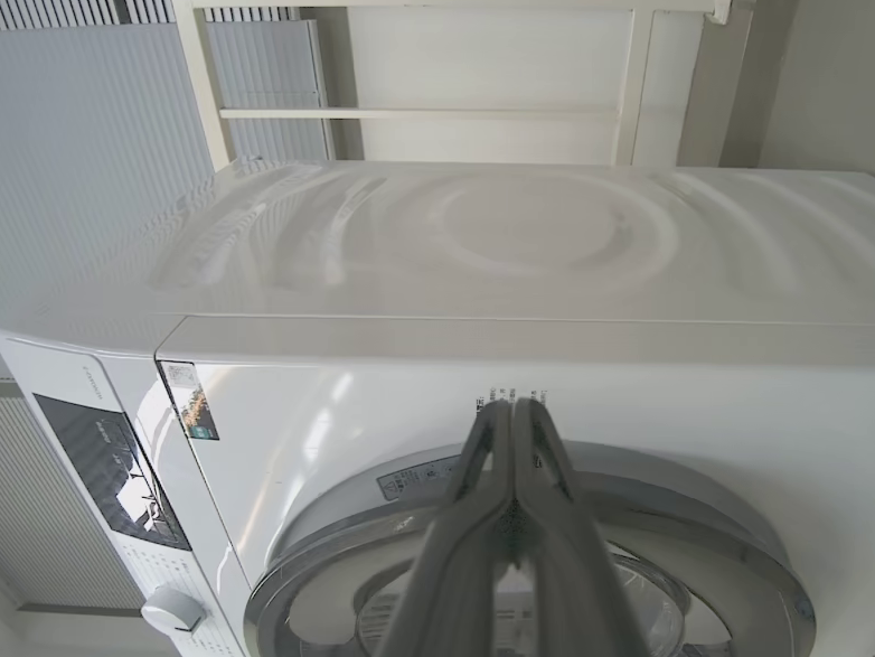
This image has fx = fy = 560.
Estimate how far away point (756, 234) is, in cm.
44.4
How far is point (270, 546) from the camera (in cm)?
41.1
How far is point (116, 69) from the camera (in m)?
1.058
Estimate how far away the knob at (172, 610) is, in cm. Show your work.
True size: about 4.7 cm
Edge pixels: (150, 596), (196, 627)
Apparent size = sqrt((196 - 150)^2 + (627 - 596)^2) = 55 px
Depth = focal length * true size / apparent size = 560 * 4.7 / 55 = 47.9 cm
